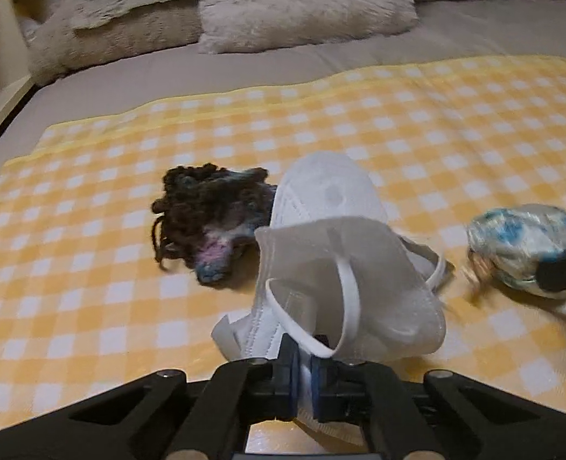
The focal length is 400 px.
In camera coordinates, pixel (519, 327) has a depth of 199 millimetres.
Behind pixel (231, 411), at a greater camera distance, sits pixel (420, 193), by 222 millimetres.
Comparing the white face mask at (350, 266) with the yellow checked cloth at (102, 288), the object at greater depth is the yellow checked cloth.
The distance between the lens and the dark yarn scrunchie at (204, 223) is 246 millimetres.
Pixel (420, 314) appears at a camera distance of 130 millimetres.
